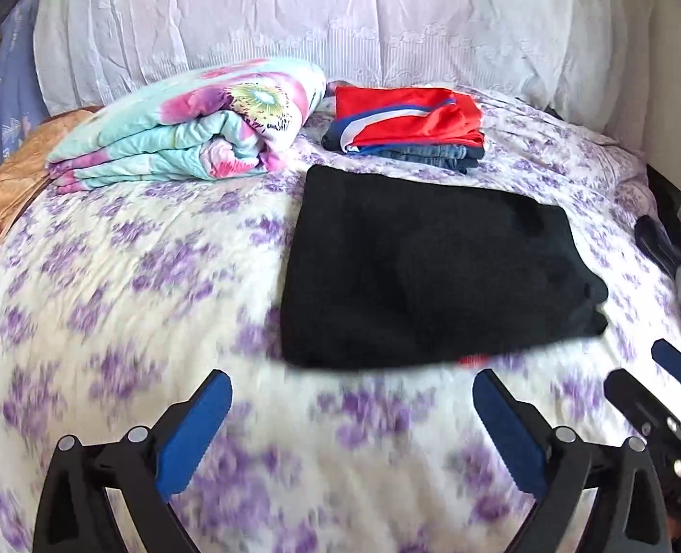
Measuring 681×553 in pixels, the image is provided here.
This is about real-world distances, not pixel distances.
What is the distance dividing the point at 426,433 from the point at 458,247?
153mm

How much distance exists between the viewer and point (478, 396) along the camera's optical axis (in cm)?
9.9

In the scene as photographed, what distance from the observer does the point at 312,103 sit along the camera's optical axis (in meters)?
0.458

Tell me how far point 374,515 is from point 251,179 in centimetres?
32.3

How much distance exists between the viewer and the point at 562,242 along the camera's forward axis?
0.224 m

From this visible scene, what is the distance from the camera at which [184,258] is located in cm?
20.6

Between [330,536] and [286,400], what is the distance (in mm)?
74

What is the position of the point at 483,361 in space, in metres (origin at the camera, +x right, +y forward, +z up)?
(0.095, 0.175, -0.056)

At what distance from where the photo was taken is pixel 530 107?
51.9 cm

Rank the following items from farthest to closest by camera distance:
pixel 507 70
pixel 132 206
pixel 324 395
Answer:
1. pixel 507 70
2. pixel 132 206
3. pixel 324 395

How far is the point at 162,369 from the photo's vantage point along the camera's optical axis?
14.2 cm

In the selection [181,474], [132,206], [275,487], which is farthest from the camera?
[132,206]

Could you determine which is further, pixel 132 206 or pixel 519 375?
pixel 132 206

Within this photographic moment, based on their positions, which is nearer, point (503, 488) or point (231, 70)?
point (503, 488)

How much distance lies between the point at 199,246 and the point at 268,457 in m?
0.168

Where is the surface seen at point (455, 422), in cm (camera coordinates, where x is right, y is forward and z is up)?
(6.5, 14.4, -8.3)

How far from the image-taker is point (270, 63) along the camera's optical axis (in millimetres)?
434

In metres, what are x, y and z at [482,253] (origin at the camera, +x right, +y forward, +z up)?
(0.116, 0.223, 0.020)

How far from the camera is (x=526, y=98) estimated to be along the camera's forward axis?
53.1 centimetres

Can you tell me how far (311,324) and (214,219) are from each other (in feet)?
0.494

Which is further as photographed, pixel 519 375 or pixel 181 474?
pixel 519 375

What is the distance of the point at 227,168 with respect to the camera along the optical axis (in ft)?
0.978

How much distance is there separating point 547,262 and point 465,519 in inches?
8.15
